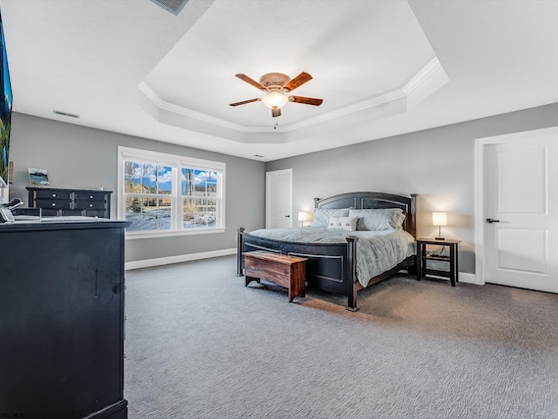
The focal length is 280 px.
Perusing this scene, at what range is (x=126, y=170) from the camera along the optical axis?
16.4ft

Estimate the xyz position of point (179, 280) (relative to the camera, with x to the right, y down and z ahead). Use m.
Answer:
(-1.51, 1.08, 4.19)

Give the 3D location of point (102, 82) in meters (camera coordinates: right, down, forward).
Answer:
(-1.91, -1.37, 2.96)

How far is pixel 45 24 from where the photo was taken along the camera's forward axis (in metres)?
2.02

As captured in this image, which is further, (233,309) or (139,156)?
(139,156)

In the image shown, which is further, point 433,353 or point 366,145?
point 366,145

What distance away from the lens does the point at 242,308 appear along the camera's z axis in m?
3.04

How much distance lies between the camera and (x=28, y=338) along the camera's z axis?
1.09 m

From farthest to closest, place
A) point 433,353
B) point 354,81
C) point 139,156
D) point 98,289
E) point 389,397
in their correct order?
point 139,156 → point 354,81 → point 433,353 → point 389,397 → point 98,289

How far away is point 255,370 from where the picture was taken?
1.89 meters

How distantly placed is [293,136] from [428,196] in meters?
2.61

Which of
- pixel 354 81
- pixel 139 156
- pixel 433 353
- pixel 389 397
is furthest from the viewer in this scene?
pixel 139 156

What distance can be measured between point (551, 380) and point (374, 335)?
111cm

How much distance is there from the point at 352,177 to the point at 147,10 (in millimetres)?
4533

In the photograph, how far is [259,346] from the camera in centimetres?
221

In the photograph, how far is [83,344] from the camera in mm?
1238

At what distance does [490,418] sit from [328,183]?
16.1ft

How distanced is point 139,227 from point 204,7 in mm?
4238

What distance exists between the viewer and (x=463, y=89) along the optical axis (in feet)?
10.4

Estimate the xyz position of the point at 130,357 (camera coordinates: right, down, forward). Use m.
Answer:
(-1.10, 1.10, 2.03)

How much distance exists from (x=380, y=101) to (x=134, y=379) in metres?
4.31

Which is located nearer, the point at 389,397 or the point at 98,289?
the point at 98,289

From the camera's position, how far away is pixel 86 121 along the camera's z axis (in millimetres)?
4177
